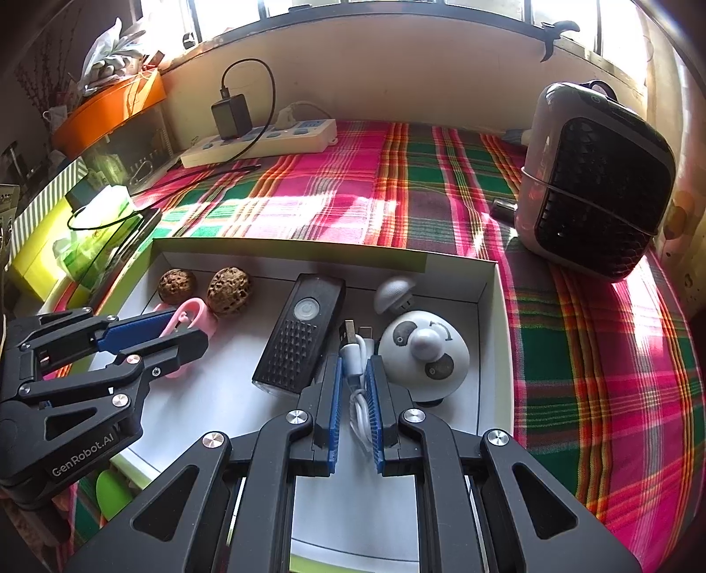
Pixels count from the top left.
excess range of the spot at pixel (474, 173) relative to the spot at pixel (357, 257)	11.2 cm
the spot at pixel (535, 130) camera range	11.8 cm
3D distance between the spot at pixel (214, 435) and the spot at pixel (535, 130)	22.2 cm
